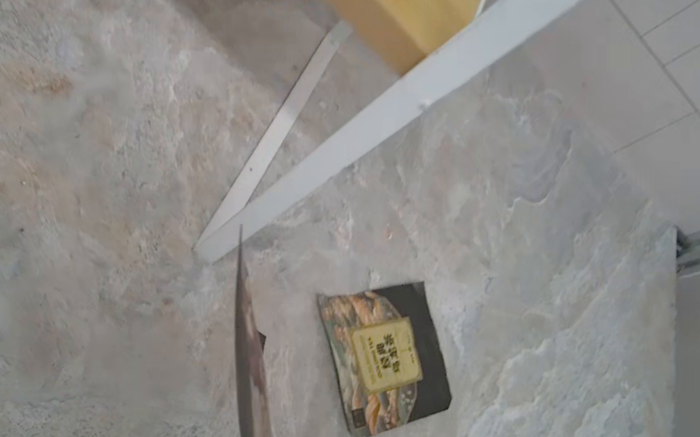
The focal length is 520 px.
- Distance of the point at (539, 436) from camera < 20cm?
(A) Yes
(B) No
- B
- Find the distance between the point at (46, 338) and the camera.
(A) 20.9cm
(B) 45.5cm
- A
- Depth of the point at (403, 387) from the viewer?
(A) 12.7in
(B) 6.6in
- A
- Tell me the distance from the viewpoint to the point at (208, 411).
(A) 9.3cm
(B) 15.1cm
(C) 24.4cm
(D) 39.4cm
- C
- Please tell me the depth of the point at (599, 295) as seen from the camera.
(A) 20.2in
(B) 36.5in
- A
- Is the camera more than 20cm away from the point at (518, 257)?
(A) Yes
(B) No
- A
